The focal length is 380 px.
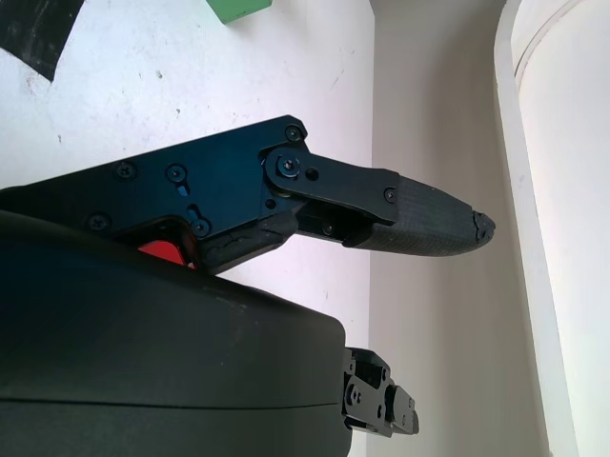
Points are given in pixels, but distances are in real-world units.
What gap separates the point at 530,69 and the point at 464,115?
0.473ft

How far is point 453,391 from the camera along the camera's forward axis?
1.967ft

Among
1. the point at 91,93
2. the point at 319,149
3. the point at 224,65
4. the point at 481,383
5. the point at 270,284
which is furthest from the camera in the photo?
the point at 481,383

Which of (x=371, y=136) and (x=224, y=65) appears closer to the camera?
(x=224, y=65)

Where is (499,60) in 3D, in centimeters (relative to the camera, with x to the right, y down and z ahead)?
(31.6, -28.6, 62.8)

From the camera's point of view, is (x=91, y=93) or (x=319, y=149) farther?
(x=319, y=149)

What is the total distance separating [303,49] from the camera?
487mm

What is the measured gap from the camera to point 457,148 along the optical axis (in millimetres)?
717

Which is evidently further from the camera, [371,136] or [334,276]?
[371,136]

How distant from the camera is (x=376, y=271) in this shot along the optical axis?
27.54 inches

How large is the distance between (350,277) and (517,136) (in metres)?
0.346

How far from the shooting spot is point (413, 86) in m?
0.796

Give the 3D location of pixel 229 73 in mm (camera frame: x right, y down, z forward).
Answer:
(-74, -137, 329)

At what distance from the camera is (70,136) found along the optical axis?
0.628ft

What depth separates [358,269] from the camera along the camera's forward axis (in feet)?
2.097

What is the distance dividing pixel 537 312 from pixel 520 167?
220 millimetres

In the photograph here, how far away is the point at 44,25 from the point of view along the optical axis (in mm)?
184

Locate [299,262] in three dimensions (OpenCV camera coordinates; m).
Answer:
(-0.016, 0.038, 0.430)

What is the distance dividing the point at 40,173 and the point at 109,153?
41mm

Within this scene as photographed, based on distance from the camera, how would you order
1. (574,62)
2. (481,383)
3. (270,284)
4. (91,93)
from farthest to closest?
(574,62) → (481,383) → (270,284) → (91,93)

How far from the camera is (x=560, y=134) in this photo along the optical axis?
657 millimetres

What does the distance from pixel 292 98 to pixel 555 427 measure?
0.527 metres

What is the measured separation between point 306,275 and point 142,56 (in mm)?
280
